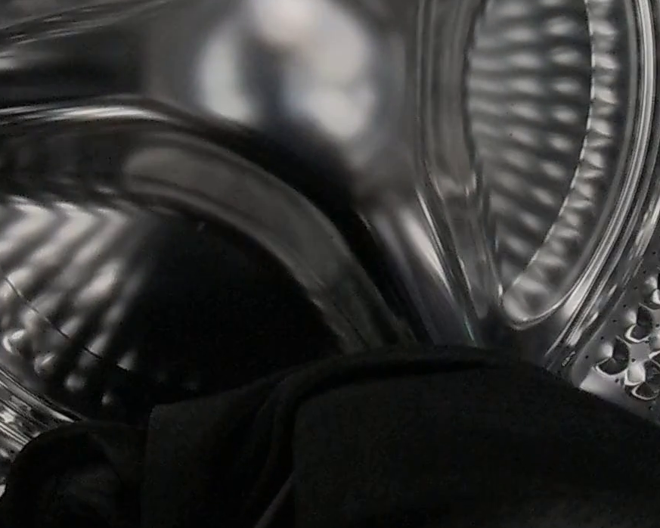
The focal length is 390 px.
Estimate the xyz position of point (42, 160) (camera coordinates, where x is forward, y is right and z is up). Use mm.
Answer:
(147, -126, 43)

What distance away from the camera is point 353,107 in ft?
0.501

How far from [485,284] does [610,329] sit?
0.107 metres

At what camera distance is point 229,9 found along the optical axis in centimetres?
13.0

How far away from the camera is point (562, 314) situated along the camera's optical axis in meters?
0.243

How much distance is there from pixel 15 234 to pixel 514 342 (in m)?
0.282

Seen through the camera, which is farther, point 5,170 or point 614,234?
point 614,234

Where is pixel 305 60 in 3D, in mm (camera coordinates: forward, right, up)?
(142, -10, 79)

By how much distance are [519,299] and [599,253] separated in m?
0.070

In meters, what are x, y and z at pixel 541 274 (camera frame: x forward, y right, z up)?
(0.235, 0.137, -0.008)

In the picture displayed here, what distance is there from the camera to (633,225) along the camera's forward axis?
0.217 metres

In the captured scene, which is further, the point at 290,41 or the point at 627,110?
the point at 627,110

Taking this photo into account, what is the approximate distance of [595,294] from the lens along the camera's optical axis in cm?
23.4

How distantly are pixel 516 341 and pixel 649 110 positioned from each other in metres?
0.178

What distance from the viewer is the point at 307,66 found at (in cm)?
14.3

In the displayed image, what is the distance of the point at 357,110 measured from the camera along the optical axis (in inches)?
6.05

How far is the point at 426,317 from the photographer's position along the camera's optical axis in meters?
0.194

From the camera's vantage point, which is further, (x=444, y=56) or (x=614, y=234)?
(x=614, y=234)

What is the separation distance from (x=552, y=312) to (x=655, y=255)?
79mm

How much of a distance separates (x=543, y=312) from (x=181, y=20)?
0.263 meters

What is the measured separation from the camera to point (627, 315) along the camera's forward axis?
8.42 inches
